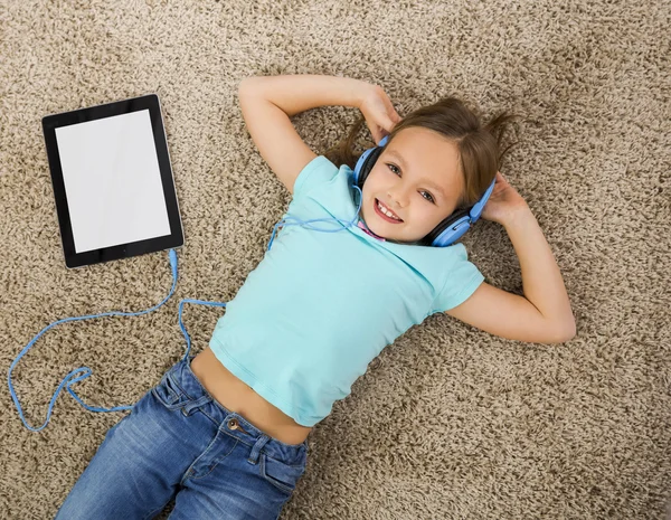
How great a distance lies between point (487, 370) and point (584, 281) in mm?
252

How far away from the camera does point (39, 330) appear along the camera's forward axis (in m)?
1.04

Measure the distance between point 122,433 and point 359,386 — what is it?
17.0 inches

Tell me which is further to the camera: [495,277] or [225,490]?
[495,277]

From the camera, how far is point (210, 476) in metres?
0.85

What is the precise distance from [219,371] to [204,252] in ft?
0.88

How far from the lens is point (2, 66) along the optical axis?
1073mm

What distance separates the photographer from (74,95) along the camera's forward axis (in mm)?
1059

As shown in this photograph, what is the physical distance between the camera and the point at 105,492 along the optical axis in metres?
0.85

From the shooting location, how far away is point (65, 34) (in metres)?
1.07

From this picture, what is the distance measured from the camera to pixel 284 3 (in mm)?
1043

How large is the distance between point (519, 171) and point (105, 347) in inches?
34.9

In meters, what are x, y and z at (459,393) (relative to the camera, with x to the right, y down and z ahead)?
(0.24, 0.26, 1.00)

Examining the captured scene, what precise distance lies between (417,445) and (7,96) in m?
1.09

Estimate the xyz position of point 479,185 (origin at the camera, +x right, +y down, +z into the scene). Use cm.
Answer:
(23, -12, 83)

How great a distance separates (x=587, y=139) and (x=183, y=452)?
0.93 meters

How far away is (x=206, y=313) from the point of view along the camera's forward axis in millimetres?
1038

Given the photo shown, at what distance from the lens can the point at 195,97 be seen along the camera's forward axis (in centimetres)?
105

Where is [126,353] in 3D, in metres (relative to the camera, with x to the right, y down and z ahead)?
(-0.42, 0.19, 1.04)

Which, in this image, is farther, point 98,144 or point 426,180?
point 98,144

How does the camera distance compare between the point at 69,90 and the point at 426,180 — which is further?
the point at 69,90
